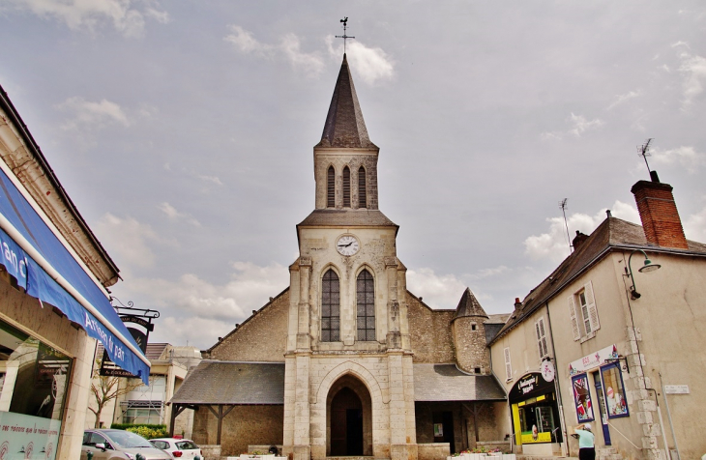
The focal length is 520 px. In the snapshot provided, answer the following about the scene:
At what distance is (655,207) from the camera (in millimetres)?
14812

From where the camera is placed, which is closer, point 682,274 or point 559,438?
point 682,274

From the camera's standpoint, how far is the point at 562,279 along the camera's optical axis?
58.4 feet

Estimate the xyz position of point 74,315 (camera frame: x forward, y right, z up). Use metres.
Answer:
(5.79, -3.08, -0.95)

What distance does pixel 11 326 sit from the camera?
598 centimetres

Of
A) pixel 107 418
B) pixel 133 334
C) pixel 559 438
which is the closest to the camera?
pixel 133 334

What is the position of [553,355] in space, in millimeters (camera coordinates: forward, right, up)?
(17297, 6646, -4148)

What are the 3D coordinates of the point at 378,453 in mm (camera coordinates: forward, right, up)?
(20047, 984, -8594)

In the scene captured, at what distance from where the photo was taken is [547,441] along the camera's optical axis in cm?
1734

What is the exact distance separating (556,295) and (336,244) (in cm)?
1007

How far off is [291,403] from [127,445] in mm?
8882

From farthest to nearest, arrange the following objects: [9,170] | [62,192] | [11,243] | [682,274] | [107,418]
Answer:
[107,418], [682,274], [62,192], [9,170], [11,243]

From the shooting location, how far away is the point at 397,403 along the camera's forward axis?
20422 millimetres

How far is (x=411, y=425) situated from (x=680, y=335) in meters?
10.9

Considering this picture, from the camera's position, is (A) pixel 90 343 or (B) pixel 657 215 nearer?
(A) pixel 90 343

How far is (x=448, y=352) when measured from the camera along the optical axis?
26312mm

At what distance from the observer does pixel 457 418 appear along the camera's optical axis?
24.0 metres

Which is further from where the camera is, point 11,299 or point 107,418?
point 107,418

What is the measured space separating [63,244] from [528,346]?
56.7ft

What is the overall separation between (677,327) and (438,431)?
44.4 ft

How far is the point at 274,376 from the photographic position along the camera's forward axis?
2402cm

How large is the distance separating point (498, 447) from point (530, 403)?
3094mm

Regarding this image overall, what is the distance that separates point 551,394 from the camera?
56.9 ft
